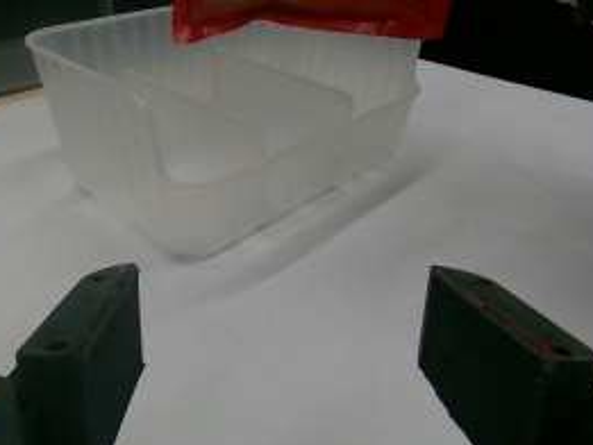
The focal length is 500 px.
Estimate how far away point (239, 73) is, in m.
0.350
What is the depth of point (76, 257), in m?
0.272
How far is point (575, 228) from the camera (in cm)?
31.3
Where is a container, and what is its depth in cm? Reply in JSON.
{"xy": [219, 128], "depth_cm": 27.8}
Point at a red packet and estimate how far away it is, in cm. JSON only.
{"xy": [412, 28], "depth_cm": 27.3}
